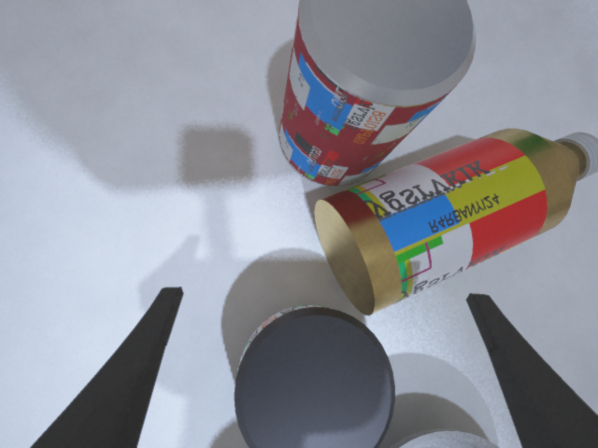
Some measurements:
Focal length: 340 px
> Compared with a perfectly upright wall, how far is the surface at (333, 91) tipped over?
0 deg.
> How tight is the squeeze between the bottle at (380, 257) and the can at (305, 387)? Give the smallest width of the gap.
0.4cm.
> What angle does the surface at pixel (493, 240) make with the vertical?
49 deg.
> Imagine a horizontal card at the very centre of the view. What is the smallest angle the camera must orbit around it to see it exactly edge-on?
77 deg.
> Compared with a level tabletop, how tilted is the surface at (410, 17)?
0 deg.
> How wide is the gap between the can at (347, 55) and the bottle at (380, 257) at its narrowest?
0.8cm.
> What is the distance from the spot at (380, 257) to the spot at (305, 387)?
7.8cm.
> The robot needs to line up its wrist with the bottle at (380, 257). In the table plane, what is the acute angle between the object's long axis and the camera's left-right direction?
23 deg.
